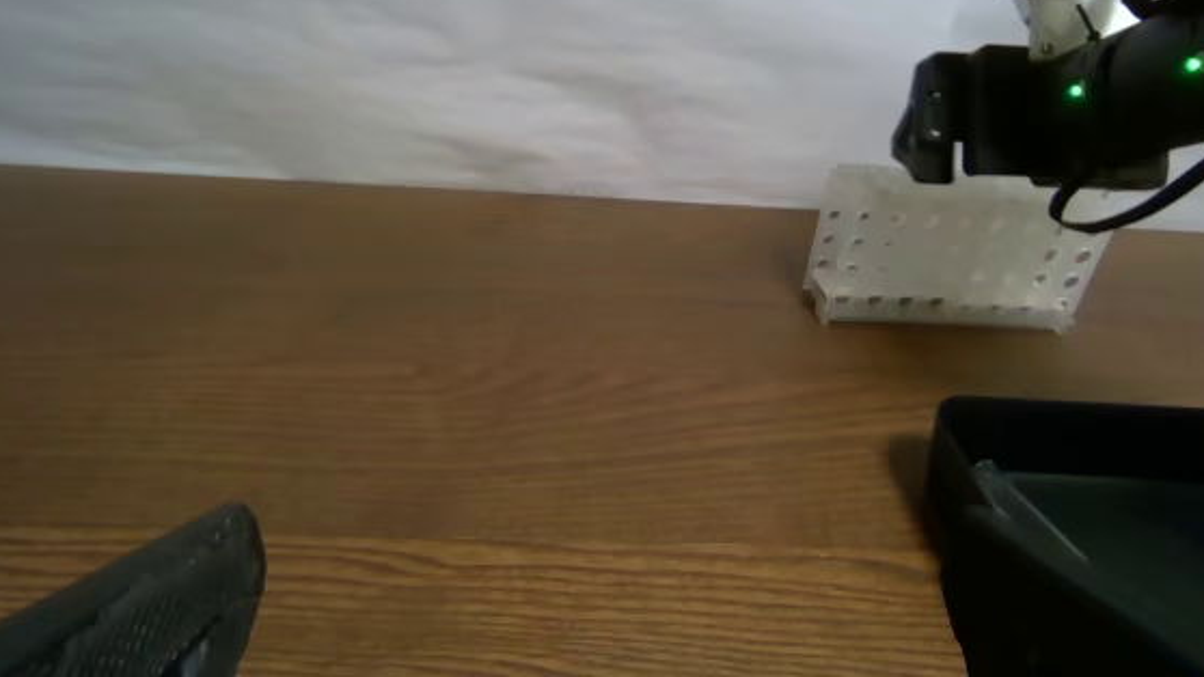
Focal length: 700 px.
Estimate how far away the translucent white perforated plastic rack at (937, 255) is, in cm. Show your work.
True span ≈ 18.8 cm
Opposite edges: (813, 243), (1102, 254)
Span in the image = √((1102 - 813)² + (254 - 243)²) = 289 px
Distance from the camera = focal length · true span / span in the image = 700 · 18.8 / 289 = 45.5 cm
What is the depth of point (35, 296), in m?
0.442
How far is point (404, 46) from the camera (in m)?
0.568
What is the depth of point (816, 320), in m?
0.479
